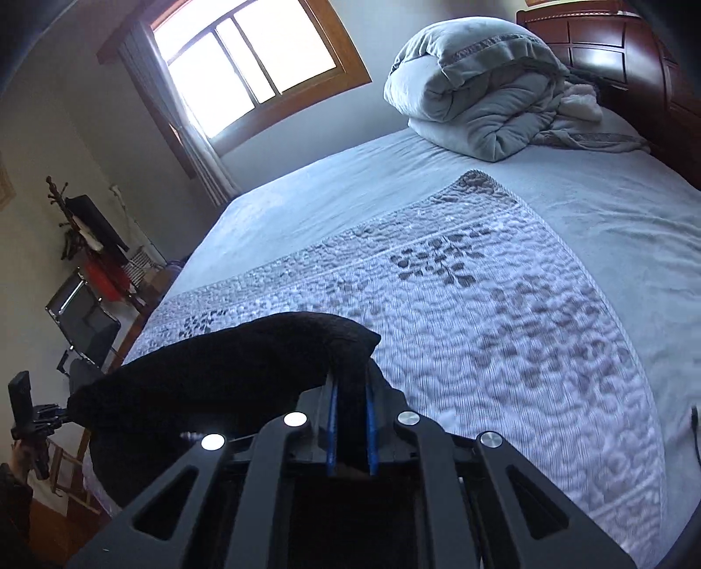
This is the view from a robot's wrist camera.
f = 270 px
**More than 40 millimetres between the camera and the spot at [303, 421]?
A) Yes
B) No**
A

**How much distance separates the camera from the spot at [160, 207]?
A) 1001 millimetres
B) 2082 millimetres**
B

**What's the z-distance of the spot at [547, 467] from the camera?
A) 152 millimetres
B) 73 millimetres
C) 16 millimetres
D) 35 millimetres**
A

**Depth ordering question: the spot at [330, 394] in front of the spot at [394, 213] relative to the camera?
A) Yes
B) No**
A

